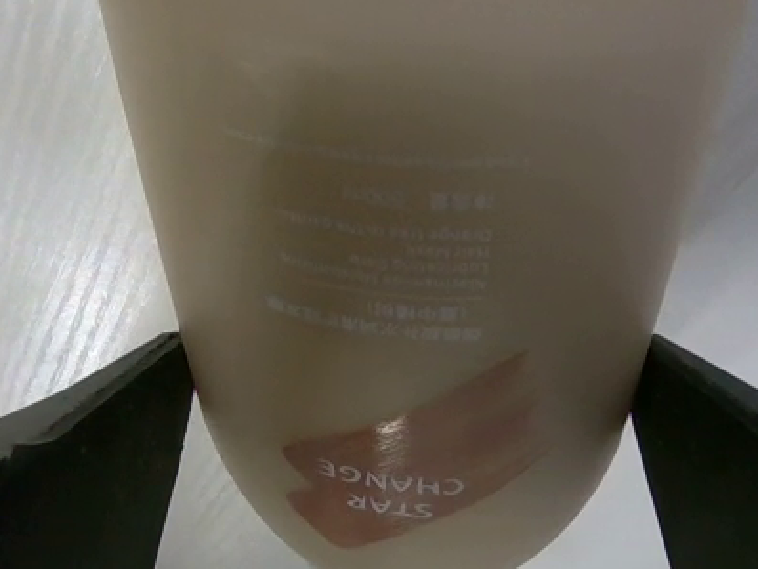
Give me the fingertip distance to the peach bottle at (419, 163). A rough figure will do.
72 millimetres
